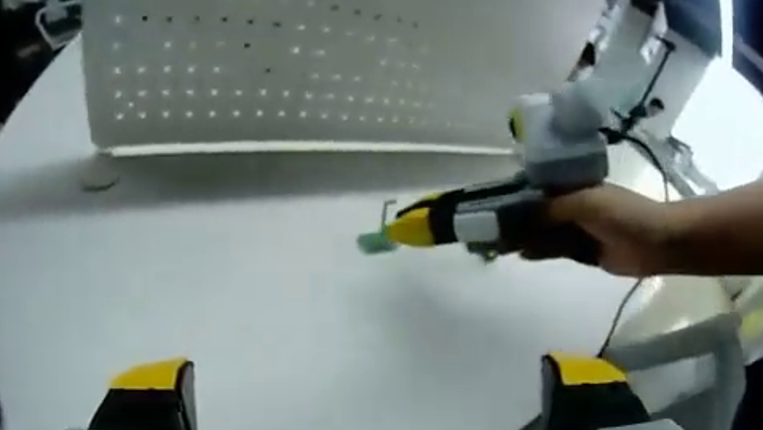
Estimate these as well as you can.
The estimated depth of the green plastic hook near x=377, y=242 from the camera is 0.334 meters.
